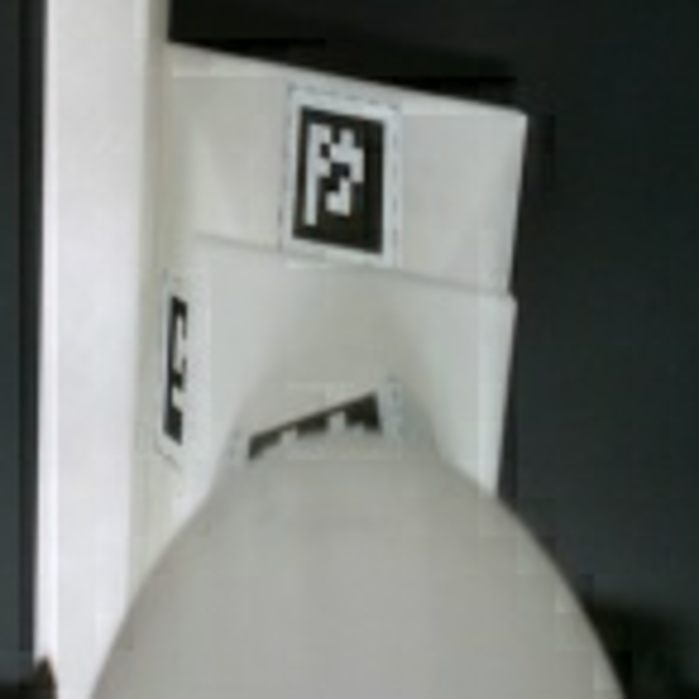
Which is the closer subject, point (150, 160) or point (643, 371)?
point (150, 160)

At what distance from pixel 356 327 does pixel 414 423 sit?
0.014m

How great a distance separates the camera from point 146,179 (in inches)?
6.31

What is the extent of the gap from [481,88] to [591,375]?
0.171 feet

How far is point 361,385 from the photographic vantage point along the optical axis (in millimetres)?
132

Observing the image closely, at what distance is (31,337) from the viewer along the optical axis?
19.0 centimetres

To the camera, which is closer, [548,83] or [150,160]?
[150,160]

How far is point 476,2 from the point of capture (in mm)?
187

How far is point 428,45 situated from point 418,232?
0.028m

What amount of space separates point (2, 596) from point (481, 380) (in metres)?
0.138

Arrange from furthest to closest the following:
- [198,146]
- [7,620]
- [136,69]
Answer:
[7,620] → [198,146] → [136,69]

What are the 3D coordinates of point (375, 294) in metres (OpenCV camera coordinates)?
(0.005, -0.005, 0.131)

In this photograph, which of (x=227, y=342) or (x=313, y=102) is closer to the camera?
(x=227, y=342)

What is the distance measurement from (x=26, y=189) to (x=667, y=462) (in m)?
0.171

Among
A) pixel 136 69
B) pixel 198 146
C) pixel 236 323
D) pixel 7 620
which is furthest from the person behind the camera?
pixel 7 620

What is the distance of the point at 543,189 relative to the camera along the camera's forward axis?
195 millimetres

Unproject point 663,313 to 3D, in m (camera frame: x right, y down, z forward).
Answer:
(0.080, -0.005, 0.202)

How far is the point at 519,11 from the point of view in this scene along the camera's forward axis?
0.618 ft

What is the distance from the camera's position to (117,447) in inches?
6.52

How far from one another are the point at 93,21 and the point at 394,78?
7.3cm

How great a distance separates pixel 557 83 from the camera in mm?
191

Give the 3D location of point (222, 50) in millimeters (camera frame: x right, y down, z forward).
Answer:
(-31, -41, 184)

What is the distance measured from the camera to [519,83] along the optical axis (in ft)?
0.626
